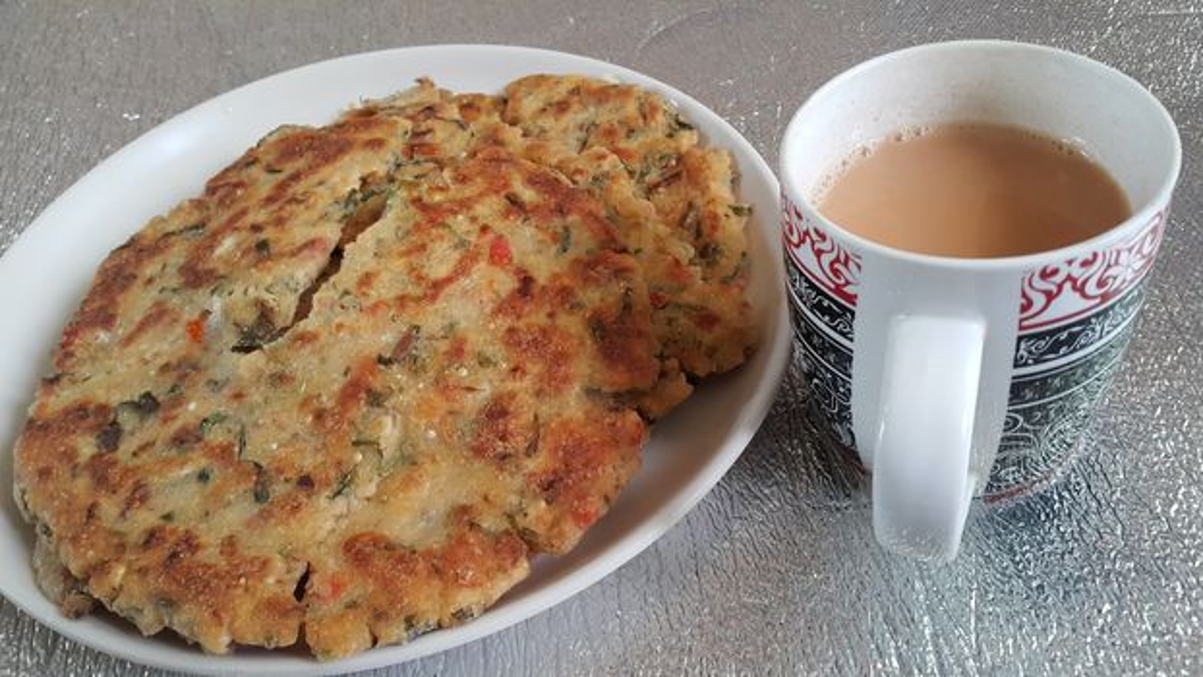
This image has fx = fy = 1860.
- Teleop here, how wide is the ceramic mug at (969, 320) so I can set the jaws, in mm?
- About 79 millimetres, judging by the image.
- Looking at the picture, what's the actual width of the white mug handle at (925, 434), in mm?
- Best guess: 20 millimetres.
- Compute the norm of the vector from the white mug handle at (925, 434) to the mug rim at (981, 262). Report lengths in mm.
- Best guess: 38 millimetres.
- How much distance separates the camera from the white mug handle at (925, 434), in mm?
- Roughly 381 millimetres.
- Which is physically bigger? the ceramic mug at (969, 320) or the mug rim at (981, 262)
- The ceramic mug is the bigger object.
